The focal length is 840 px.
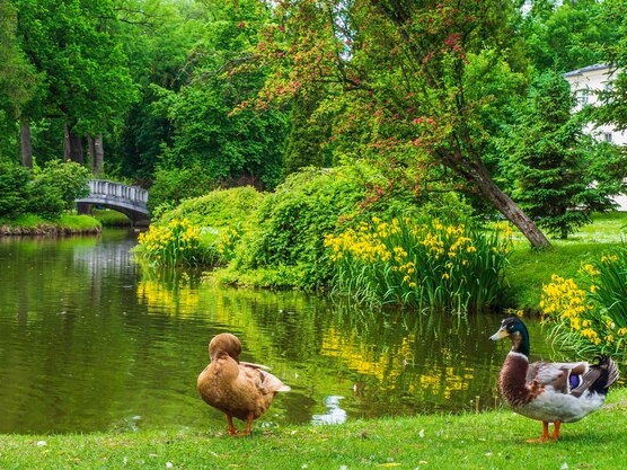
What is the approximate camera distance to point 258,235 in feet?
73.4

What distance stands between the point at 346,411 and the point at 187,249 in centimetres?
1825

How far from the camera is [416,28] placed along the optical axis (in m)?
17.3

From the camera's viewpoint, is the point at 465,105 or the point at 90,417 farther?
the point at 465,105

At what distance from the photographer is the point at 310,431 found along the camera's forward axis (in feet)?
24.7

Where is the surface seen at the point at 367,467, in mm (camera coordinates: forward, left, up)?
(5884, -374, -1620)

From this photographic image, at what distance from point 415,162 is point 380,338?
457 cm

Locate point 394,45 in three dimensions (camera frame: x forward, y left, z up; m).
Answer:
(18.38, -1.76, 4.13)

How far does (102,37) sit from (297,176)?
30599 mm

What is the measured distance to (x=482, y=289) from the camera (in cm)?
1685

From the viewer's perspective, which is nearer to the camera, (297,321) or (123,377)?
(123,377)

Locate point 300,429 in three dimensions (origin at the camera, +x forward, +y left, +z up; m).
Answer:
(7.66, 0.12, -1.77)

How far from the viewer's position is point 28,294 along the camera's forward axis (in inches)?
736

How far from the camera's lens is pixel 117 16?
60.1 meters

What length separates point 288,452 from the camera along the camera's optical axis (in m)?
6.49

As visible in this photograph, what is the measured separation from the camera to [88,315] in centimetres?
1611

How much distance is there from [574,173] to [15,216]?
95.6 feet

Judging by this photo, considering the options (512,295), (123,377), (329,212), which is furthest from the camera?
(329,212)

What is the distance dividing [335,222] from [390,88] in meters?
3.94

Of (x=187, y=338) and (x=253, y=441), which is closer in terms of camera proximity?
(x=253, y=441)

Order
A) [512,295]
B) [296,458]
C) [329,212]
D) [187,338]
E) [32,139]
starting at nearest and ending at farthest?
[296,458]
[187,338]
[512,295]
[329,212]
[32,139]

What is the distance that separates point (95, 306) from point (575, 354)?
380 inches

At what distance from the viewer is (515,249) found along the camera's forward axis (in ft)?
62.0
